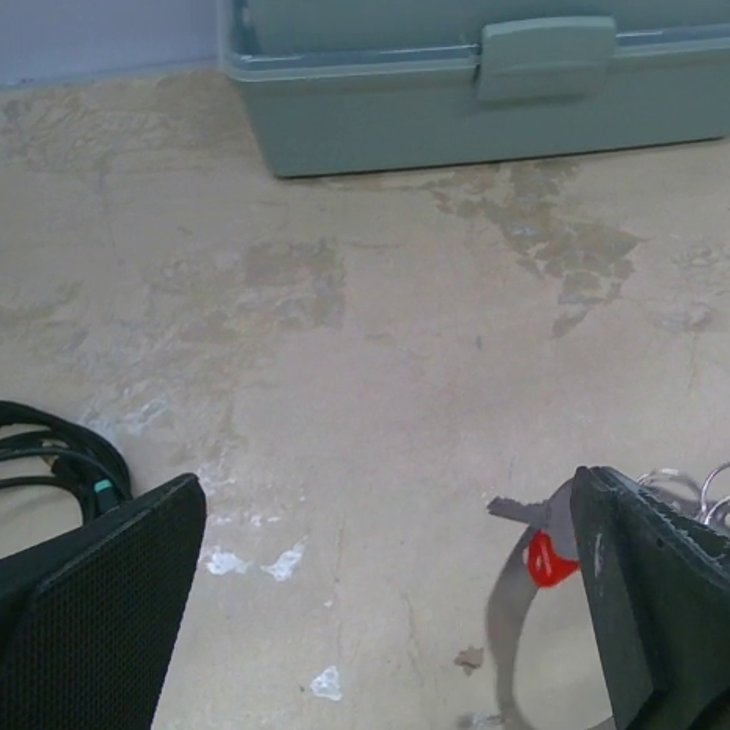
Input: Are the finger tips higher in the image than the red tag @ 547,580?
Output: Yes.
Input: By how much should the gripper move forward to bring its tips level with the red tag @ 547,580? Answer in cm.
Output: 8.6 cm.
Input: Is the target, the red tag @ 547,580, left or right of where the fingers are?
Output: Right.
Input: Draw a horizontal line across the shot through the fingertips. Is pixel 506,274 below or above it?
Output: Above.
